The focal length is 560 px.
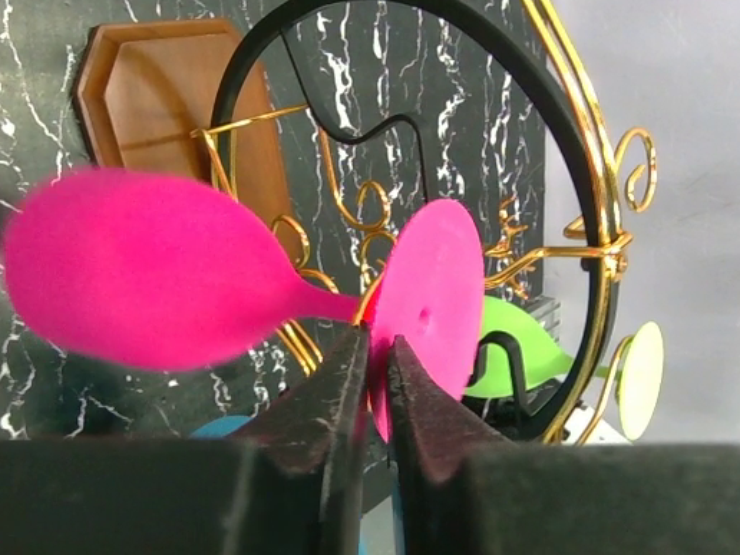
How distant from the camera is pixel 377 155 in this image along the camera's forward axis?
0.537m

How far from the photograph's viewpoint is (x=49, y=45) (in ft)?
1.055

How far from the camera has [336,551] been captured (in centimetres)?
6.0

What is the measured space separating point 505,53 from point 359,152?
0.304 meters

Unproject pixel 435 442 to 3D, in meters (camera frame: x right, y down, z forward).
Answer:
(0.009, 0.023, 0.077)

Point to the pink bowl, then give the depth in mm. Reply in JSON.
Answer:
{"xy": [148, 268], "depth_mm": 183}

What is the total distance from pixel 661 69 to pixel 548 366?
50.8 cm

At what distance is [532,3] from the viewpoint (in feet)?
0.697

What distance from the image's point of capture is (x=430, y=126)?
0.588m

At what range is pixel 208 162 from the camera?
15.56 inches

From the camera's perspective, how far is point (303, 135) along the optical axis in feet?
1.531

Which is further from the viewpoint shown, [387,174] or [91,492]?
[387,174]

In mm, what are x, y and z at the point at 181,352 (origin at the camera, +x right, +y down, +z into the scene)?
(-62, 24, 186)

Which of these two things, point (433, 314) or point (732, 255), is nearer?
point (433, 314)

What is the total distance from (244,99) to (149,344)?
0.268 meters

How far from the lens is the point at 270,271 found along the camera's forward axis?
0.182m

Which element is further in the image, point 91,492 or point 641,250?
point 641,250

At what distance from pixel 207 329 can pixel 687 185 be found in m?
0.708
